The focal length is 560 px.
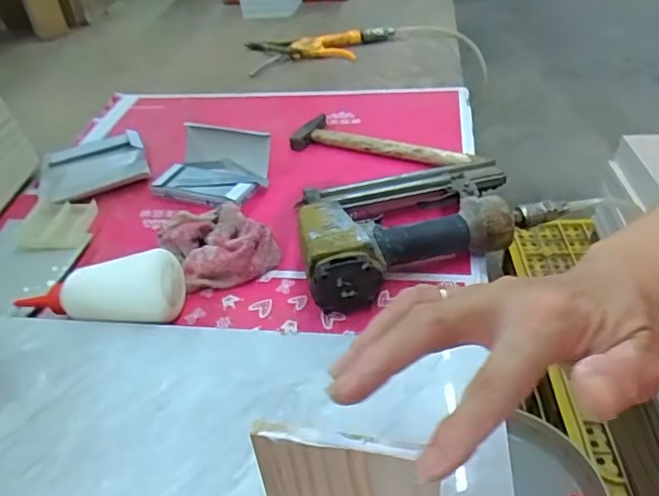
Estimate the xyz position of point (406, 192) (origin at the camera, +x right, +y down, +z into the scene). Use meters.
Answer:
(0.080, -0.057, 0.578)

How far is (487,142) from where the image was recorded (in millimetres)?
2073

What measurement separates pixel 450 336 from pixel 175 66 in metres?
1.132

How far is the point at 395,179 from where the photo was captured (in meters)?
0.585

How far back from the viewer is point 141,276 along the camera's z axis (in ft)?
1.591

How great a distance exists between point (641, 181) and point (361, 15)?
2.596ft

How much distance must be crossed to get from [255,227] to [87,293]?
17.0cm

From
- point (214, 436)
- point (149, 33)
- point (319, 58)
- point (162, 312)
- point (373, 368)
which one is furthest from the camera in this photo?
point (149, 33)

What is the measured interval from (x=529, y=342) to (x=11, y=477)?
0.351 metres

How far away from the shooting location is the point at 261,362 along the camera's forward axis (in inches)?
17.25

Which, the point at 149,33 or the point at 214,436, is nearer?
the point at 214,436

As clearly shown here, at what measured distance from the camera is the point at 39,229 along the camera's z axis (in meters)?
0.629

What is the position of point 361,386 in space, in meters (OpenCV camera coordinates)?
(0.013, 0.058, 0.235)

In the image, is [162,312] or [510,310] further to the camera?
[162,312]

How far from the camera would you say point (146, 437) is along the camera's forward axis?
0.394 m

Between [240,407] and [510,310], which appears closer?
[510,310]

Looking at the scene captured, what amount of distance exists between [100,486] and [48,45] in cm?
111.4

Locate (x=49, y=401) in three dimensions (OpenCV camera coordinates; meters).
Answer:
(-0.214, 0.117, 0.425)

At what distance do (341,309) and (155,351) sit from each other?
0.158m

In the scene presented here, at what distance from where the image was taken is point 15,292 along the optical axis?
0.547 meters

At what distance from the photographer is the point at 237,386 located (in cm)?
42.5

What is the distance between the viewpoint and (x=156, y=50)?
118.6cm

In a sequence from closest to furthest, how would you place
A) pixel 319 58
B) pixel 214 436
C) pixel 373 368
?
pixel 373 368, pixel 214 436, pixel 319 58
